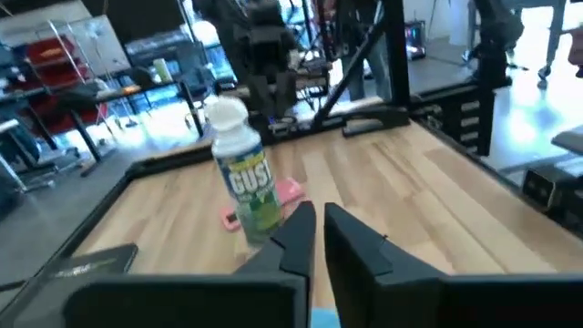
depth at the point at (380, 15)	0.65 m.
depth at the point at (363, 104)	0.84 m.
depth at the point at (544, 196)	0.35 m.
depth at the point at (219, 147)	0.36 m.
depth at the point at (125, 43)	4.11 m.
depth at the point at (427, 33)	4.61 m.
